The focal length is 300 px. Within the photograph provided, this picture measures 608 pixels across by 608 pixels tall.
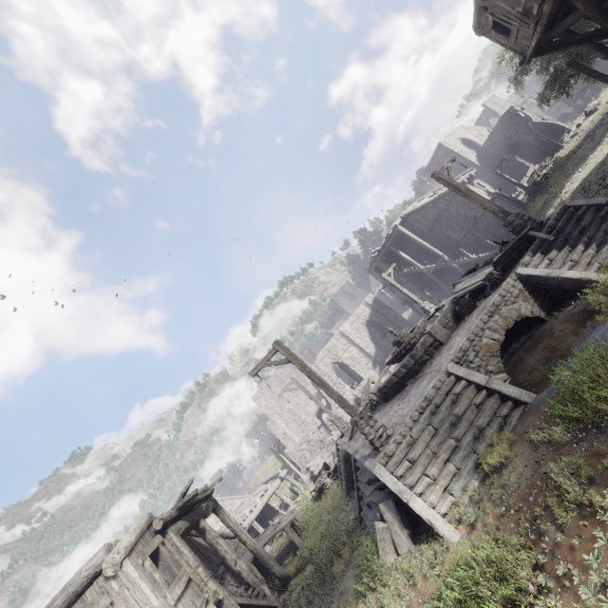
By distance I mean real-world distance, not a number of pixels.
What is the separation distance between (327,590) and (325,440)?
23.9 meters

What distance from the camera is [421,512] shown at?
7.02 m

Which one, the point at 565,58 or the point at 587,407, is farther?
the point at 565,58

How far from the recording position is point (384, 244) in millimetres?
31688

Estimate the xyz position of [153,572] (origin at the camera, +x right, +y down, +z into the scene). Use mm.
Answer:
(-4040, 7200, 8156)

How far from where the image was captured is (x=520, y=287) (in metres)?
10.1

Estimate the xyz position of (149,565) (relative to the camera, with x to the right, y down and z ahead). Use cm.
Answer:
(-419, 710, 825)

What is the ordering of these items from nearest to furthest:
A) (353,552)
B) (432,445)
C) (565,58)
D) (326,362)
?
(432,445)
(353,552)
(565,58)
(326,362)

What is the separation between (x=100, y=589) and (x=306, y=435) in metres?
36.8

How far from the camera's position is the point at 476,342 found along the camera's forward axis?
9.54m

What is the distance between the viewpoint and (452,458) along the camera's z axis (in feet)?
24.9

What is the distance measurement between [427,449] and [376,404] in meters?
8.77

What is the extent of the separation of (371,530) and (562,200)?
21.7 m

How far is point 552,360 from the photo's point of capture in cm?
788

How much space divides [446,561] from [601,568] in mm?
3481

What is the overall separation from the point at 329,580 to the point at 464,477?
6299mm

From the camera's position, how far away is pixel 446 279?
31.7 metres

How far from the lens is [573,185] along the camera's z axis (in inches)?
781

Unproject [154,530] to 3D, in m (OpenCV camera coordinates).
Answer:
(-4.74, 7.17, 9.62)

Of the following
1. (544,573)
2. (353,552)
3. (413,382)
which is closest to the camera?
(544,573)

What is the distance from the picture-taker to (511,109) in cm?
3450

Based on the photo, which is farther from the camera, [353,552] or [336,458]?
[336,458]

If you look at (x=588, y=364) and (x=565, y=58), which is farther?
(x=565, y=58)
